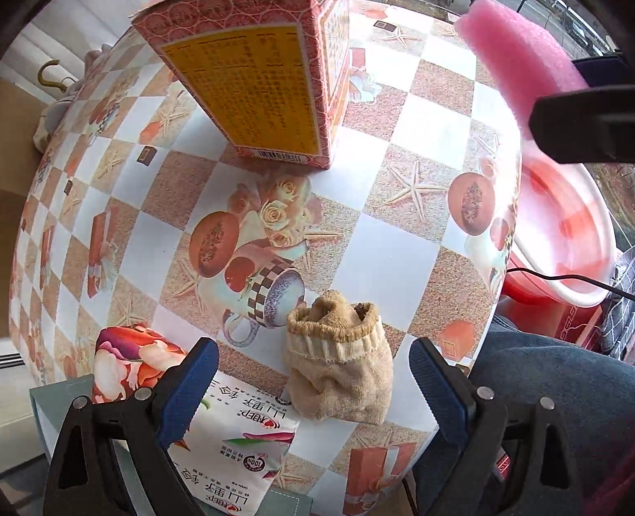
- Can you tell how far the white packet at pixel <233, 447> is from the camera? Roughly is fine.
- It's about 11 cm away.
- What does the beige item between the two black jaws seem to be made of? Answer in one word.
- Fabric
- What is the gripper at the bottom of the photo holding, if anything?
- The gripper's jaws are open and it does not appear to be holding anything.
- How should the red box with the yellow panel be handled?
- Grip its sides gently, without crushing it.
